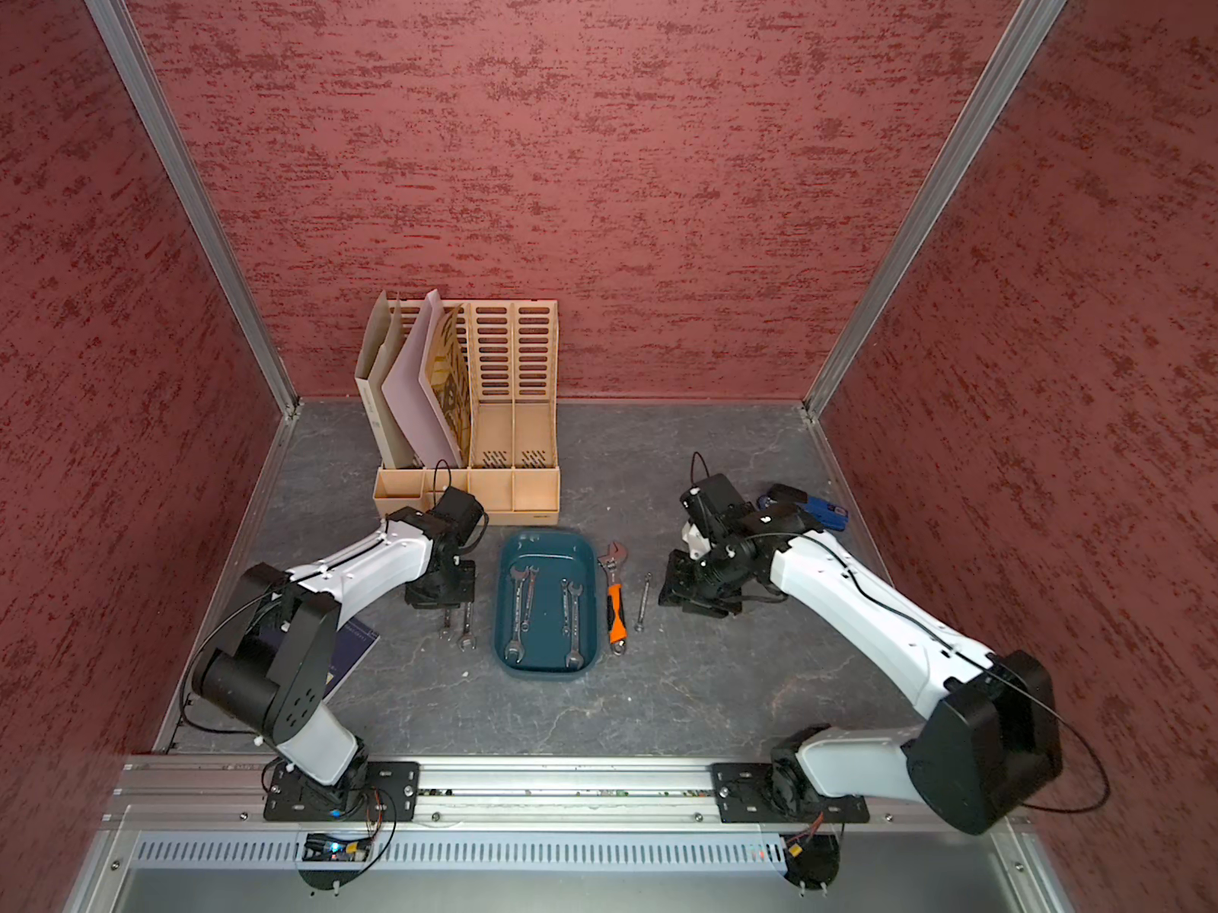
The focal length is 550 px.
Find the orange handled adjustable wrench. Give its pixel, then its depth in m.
(619, 629), 0.896 m
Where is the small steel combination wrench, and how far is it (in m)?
(639, 627), 0.906 m
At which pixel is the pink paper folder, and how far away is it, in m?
(404, 389), 0.909 m
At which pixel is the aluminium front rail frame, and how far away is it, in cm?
(477, 836), 74.5 cm
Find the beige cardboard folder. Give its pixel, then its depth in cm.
(372, 368), 85.3 cm
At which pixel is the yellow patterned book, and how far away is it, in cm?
(446, 327), 98.7 cm
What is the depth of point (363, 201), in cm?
91.1
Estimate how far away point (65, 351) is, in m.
0.670
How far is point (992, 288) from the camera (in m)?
0.802
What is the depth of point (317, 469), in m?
1.121
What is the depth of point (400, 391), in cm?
89.5
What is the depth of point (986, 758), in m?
0.407
